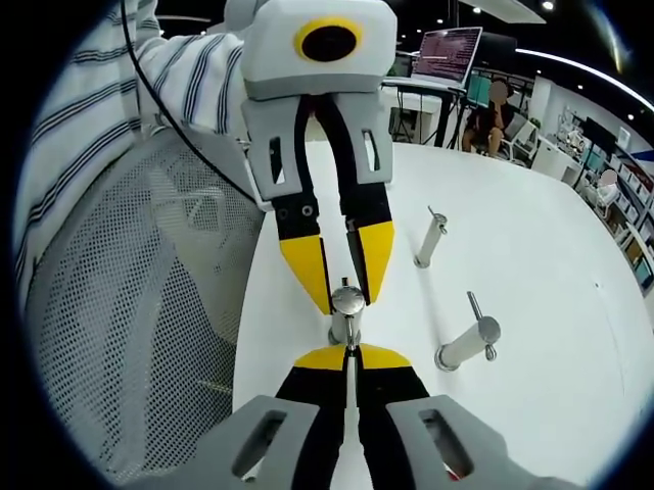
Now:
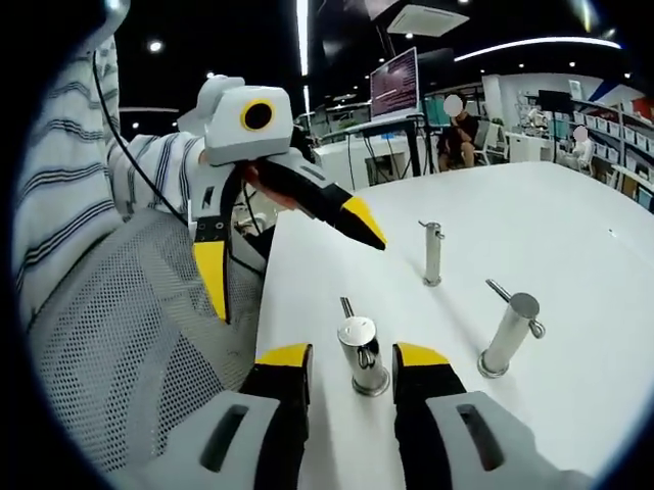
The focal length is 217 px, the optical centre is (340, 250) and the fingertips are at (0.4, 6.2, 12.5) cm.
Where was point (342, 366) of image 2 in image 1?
[324, 317]
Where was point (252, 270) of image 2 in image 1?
[247, 196]
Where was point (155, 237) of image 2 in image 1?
[164, 160]
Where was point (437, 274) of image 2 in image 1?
[428, 258]
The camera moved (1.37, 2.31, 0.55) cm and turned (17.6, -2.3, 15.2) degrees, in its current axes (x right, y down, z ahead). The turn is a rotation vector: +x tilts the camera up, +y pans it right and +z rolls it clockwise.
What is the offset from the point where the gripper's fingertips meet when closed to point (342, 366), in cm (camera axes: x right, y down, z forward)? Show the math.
Match in image 1: (324, 317)
Lens distortion: too large to triangulate
Depth ≈ 14.7 cm
Right of the camera ≈ 0.1 cm
Down from the camera ≈ 8.8 cm
Offset = (right, down, depth) - fingertips = (0.1, 8.8, 14.7) - (0.4, 6.2, 12.5) = (-0.3, 2.6, 2.2) cm
Between the fingers? no
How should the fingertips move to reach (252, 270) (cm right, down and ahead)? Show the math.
Match in image 1: (247, 196)
Lens distortion: too large to triangulate
Depth ≈ 28.5 cm
Right of the camera ≈ -12.3 cm
Down from the camera ≈ 2.8 cm
Offset = (right, down, depth) - fingertips = (-12.3, 2.8, 28.5) - (0.4, 6.2, 12.5) = (-12.7, -3.4, 16.0) cm
Between the fingers? no
